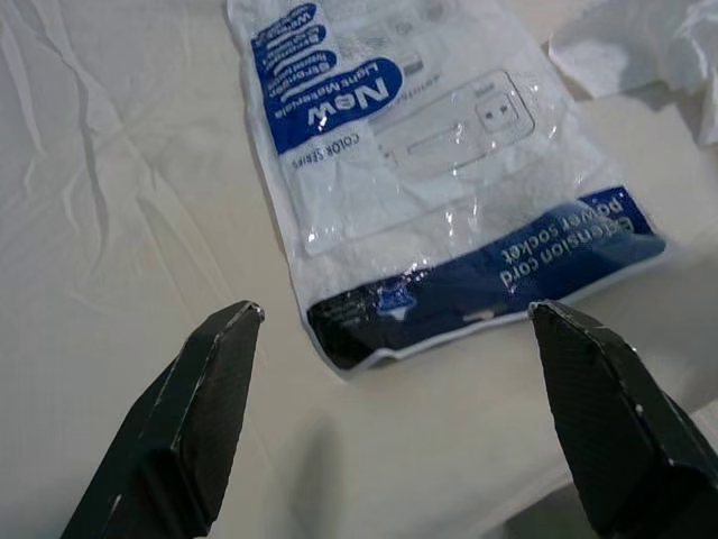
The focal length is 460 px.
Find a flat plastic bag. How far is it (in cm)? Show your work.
Location: (436, 192)
Opposite edges: (269, 193), (574, 104)
Span in pixels = √((574 − 269)² + (193 − 104)²) = 318 px
Actual span ≈ 18.6 cm
Depth = focal length × actual span / span in pixels = 460 × 18.6 / 318 = 26.9 cm
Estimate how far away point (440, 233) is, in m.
0.246
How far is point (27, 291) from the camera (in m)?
0.275
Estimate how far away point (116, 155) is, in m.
0.319
